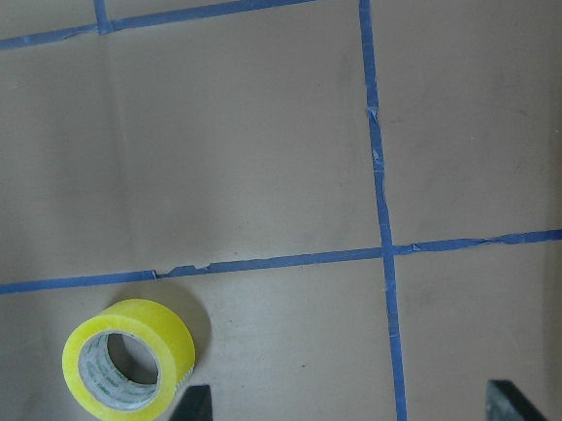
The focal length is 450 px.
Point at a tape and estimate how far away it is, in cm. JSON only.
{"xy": [119, 401], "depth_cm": 43.2}
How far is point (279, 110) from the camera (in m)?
0.410
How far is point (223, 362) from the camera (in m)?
0.455
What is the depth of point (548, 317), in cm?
41.9
